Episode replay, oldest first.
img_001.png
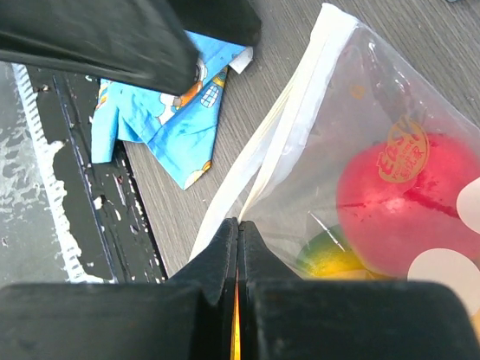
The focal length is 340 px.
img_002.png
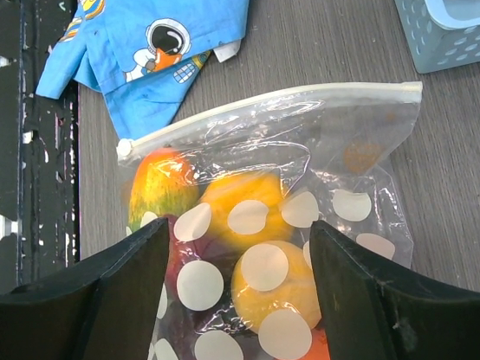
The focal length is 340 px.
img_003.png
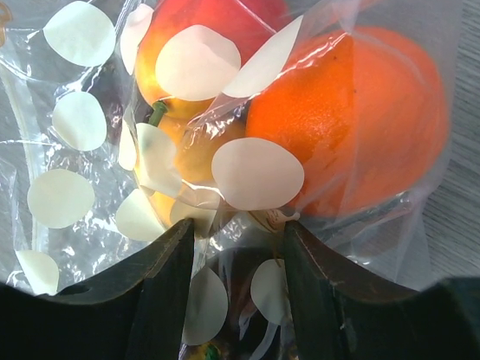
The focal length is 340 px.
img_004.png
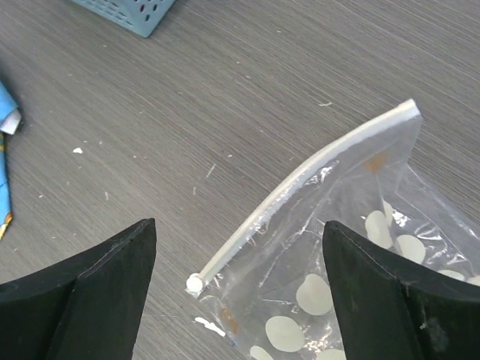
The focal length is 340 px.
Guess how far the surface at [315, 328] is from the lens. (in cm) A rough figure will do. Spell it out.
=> Twenty-three centimetres
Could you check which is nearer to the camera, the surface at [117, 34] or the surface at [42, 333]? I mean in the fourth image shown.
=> The surface at [42, 333]
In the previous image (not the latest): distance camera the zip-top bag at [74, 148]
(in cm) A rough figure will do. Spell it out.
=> Seventeen centimetres
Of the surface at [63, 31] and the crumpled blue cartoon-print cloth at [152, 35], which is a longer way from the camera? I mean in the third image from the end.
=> The surface at [63, 31]
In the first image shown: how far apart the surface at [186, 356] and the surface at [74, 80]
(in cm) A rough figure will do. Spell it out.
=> Forty-seven centimetres
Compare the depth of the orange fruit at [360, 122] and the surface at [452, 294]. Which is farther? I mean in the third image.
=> The orange fruit at [360, 122]
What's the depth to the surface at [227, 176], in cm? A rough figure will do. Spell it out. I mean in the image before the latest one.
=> Eleven centimetres
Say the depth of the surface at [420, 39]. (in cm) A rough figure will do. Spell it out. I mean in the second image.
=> Twenty-eight centimetres
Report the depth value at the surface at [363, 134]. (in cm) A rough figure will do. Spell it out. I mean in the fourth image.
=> Twenty-six centimetres
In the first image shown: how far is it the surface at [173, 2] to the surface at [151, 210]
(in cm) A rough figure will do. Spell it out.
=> Twenty-four centimetres
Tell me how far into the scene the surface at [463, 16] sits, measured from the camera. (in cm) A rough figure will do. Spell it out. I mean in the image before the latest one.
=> Fifteen centimetres
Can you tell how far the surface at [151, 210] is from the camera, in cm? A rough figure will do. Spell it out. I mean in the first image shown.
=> Thirty-seven centimetres
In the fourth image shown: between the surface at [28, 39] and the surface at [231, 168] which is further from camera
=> The surface at [28, 39]
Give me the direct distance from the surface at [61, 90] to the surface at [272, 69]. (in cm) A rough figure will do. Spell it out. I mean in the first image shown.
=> Twenty-eight centimetres
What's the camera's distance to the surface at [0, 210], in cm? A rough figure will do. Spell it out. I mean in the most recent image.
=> Thirty-seven centimetres
